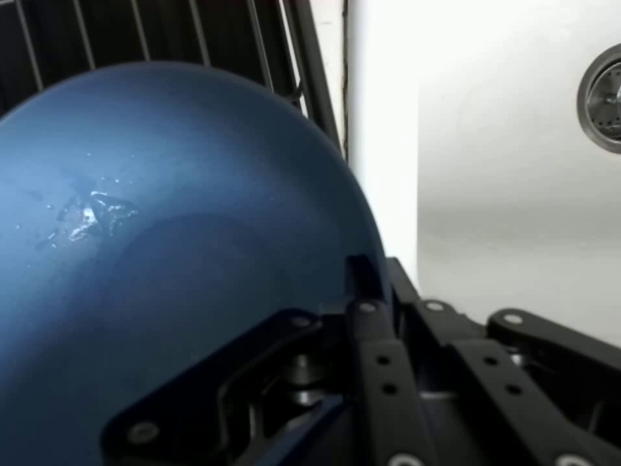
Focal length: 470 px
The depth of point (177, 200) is 21.5 centimetres.
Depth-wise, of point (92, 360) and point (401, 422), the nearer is point (401, 422).
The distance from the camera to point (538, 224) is 51.8 centimetres.
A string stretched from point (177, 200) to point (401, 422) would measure 16.3 centimetres.
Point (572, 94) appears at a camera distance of 50.9 centimetres.
